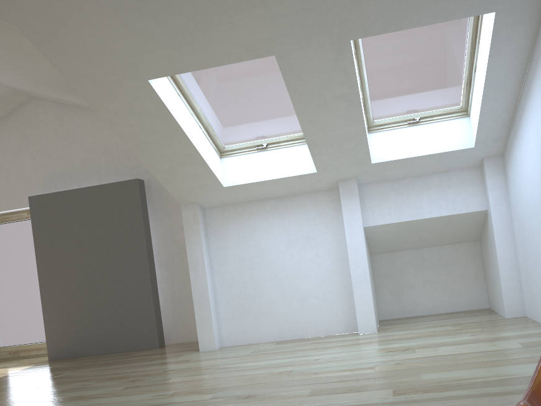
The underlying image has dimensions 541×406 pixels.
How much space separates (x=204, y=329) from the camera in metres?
6.35

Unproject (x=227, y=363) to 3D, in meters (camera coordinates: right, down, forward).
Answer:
(-0.42, 1.55, 5.26)

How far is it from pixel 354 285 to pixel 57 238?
415 cm

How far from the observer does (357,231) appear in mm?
6054

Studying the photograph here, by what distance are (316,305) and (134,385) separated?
2.28 metres

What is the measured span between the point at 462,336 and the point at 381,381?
1.61m

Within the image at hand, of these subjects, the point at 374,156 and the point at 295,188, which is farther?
the point at 295,188

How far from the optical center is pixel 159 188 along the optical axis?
25.2ft

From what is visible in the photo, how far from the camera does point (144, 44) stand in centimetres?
424

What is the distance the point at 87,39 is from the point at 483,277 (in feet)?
16.8

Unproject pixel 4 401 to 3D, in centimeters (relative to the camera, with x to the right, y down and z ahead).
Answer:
(-237, 177, 495)

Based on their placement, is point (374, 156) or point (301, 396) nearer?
point (301, 396)

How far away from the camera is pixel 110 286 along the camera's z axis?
24.3 feet

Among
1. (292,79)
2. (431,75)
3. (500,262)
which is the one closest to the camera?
(292,79)

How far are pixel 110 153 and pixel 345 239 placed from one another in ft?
11.9

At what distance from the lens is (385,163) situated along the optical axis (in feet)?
19.2

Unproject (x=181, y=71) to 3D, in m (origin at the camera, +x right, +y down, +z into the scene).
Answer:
(-0.70, -1.03, 4.51)

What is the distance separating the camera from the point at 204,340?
20.8 ft

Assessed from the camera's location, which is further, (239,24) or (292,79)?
(292,79)

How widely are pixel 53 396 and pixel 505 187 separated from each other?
15.9 ft

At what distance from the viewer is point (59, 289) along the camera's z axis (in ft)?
24.8

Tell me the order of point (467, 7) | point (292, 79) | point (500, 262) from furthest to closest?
1. point (500, 262)
2. point (292, 79)
3. point (467, 7)

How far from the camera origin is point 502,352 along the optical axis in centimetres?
403
